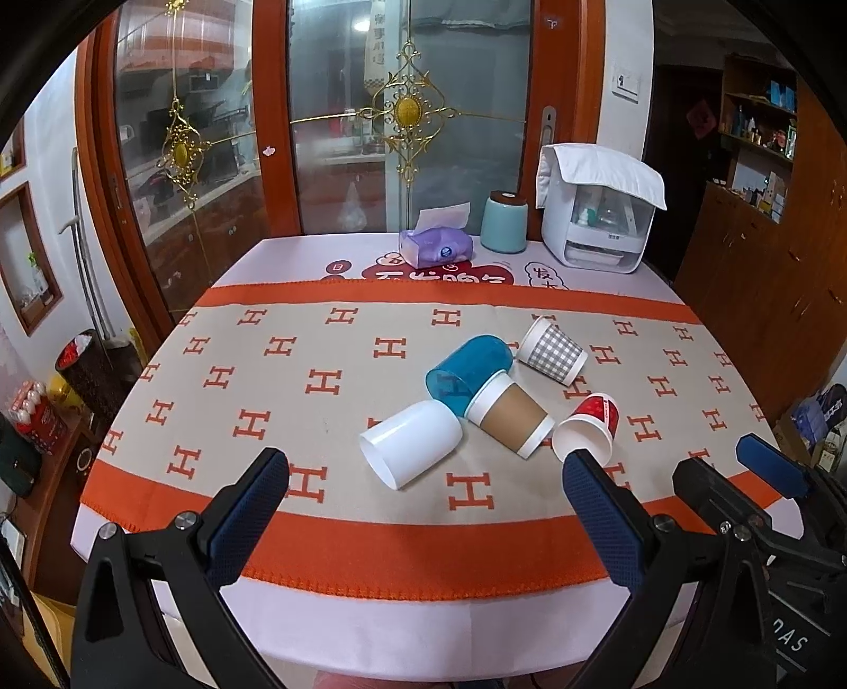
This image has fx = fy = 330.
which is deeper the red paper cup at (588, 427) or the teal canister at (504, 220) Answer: The teal canister is the farther one.
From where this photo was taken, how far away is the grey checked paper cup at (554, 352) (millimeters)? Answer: Depth: 402 millimeters.
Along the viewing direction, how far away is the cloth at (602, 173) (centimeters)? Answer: Depth: 52.7 centimeters.
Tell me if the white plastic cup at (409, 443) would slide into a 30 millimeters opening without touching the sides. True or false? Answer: False
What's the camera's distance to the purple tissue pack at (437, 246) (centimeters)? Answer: Approximately 64.6 centimeters.
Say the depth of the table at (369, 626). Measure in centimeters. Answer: 21.3 centimeters or so.
